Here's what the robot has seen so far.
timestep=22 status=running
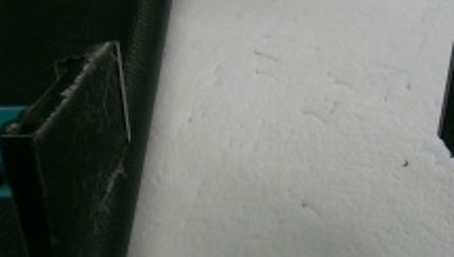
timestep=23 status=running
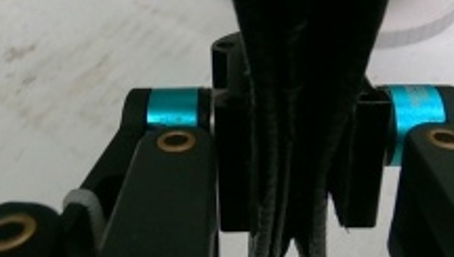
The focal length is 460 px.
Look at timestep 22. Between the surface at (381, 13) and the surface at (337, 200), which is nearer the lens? the surface at (337, 200)
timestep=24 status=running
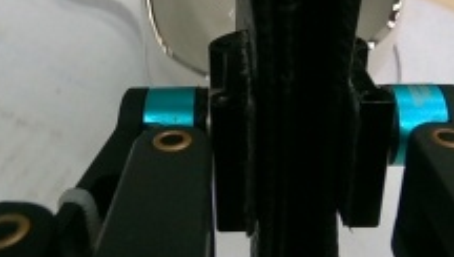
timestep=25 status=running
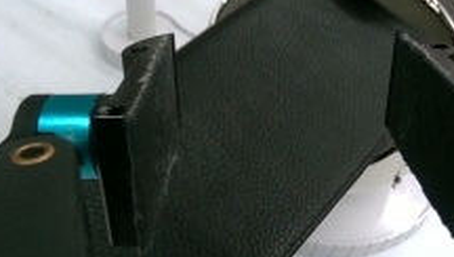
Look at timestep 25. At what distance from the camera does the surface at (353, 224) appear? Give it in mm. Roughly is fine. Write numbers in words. two hundred fifty millimetres
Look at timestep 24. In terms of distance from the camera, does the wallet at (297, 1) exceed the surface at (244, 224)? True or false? false
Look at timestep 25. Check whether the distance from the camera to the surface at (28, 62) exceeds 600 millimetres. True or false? false
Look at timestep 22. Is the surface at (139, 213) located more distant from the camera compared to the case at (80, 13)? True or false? false
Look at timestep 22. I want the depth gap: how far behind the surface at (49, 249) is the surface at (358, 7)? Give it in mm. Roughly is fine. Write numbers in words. one hundred twenty-seven millimetres
